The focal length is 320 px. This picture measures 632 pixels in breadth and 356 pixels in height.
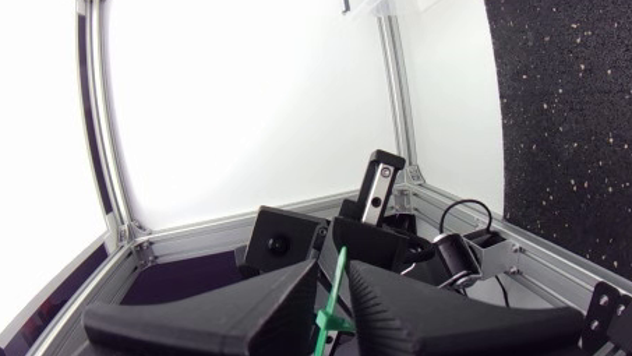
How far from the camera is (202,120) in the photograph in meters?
0.720

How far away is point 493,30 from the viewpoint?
0.390m

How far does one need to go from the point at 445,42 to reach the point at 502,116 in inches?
8.33

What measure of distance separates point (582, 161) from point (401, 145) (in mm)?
521

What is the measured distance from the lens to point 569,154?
304 mm

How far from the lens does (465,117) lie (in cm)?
54.2

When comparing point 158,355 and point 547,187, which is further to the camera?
point 547,187

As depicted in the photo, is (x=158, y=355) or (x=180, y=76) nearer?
(x=158, y=355)

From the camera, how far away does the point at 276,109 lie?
74.6 centimetres

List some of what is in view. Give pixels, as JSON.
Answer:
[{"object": "tie", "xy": [327, 324]}]

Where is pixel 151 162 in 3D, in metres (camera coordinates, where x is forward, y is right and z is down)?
(0.714, -0.410, -0.039)

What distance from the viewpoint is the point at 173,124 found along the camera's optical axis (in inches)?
27.90

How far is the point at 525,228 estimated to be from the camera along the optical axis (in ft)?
1.348

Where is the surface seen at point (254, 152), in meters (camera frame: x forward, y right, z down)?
(0.756, -0.148, -0.061)

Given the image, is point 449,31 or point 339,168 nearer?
point 449,31

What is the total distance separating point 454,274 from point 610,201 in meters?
0.240

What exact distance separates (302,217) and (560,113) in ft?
1.132

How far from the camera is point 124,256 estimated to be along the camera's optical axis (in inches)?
24.96
